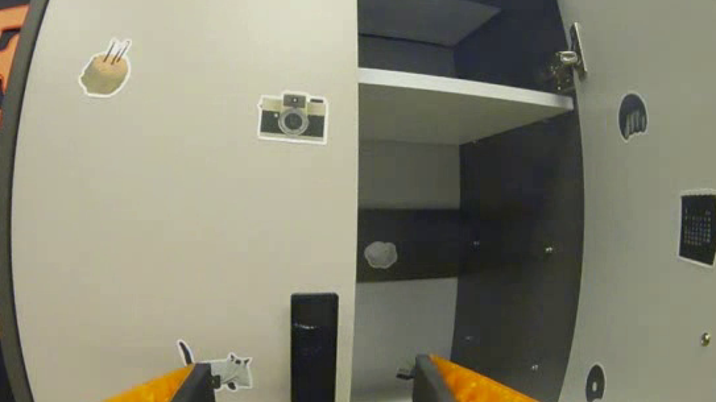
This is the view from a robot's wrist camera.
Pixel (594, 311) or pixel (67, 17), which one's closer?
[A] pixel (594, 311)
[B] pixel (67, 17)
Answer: [B] pixel (67, 17)
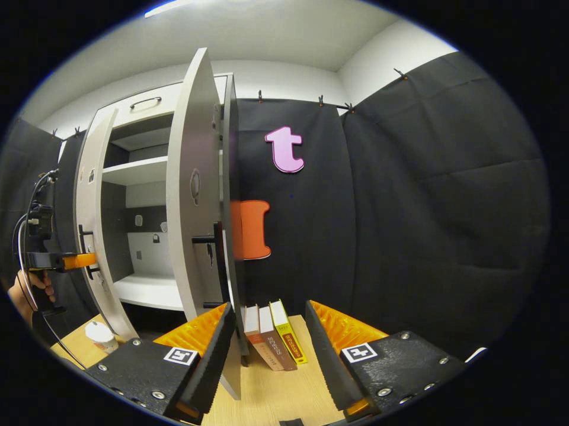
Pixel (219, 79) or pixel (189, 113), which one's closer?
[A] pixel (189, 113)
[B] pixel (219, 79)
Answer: [A] pixel (189, 113)
